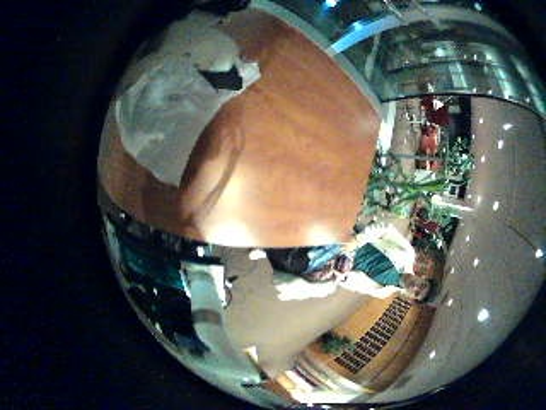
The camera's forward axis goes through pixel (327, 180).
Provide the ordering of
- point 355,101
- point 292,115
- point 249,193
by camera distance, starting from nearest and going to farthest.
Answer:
point 249,193 < point 292,115 < point 355,101

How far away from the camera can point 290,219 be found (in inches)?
13.16

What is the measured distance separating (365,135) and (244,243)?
0.550 meters

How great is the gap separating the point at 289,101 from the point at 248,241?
0.357 m

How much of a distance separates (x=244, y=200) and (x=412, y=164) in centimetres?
428.0

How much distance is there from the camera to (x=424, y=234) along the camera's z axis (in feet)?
12.383

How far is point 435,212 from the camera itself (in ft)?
10.884

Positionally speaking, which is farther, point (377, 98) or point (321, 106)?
point (377, 98)

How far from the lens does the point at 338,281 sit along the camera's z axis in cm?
61.6

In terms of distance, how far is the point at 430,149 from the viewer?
11.368ft

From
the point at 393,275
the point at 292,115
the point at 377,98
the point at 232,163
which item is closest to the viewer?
the point at 232,163

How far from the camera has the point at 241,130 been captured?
22.3 cm

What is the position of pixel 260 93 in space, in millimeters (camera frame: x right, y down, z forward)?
(-150, -194, 229)

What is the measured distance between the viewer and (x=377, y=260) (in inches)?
30.23

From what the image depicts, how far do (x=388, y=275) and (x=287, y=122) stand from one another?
41.03 inches

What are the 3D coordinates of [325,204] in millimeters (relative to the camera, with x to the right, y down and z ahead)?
(-8, 76, 409)

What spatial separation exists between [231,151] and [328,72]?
36.5 centimetres

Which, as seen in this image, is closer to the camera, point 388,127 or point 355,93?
point 355,93

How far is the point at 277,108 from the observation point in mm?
263

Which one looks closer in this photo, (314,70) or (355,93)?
(314,70)

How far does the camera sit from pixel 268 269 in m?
1.059

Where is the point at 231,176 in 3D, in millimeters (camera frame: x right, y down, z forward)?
(-198, -8, 225)

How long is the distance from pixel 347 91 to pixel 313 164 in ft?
0.978
